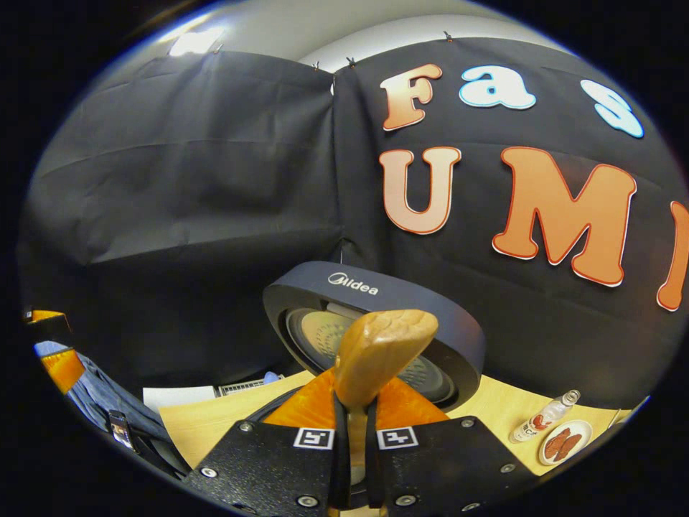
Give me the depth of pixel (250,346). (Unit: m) Its depth is about 1.052 m.
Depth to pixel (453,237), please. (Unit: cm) I'd say 58.1 cm.
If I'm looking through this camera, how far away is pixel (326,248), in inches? It's roughly 38.7 in from the lens.
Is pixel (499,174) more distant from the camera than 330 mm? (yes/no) yes
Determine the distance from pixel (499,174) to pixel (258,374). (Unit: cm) Around 143.5 cm, point to point.
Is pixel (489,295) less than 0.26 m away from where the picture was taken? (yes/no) no
